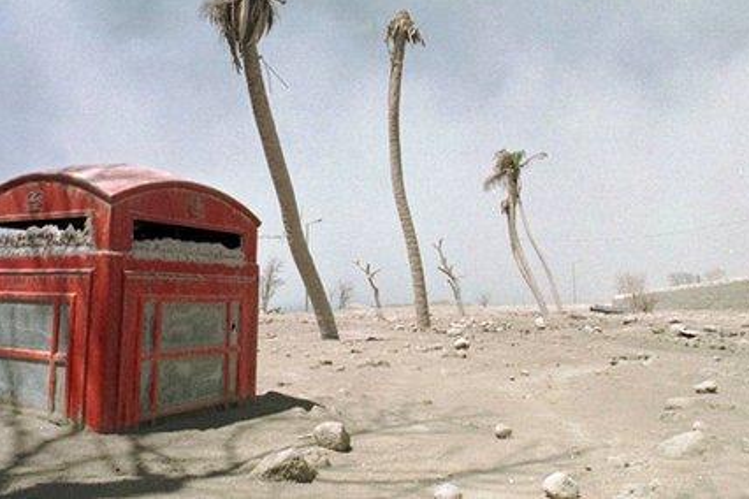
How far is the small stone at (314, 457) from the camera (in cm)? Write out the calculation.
Endpoints: (300, 452), (332, 452)
Physical span ≈ 25.5 cm
Span in the image = 332 − 300 = 32 px
Focal length ≈ 610 px
Depth = focal length × physical span ÷ span in the image = 610 × 25.5 ÷ 32 = 486.1 cm
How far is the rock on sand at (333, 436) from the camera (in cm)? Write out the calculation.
Endpoints: (311, 436), (350, 436)
Physical span ≈ 34.7 cm
Span in the image = 350 − 311 = 39 px
Depth = focal length × physical span ÷ span in the image = 610 × 34.7 ÷ 39 = 542.7 cm
